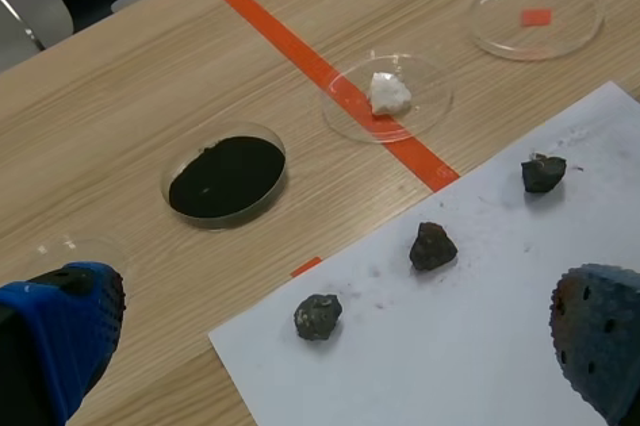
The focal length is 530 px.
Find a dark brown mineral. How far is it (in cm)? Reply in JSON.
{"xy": [430, 250], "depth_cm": 28.9}
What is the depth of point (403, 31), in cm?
41.5
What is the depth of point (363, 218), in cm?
32.8
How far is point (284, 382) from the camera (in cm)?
28.1
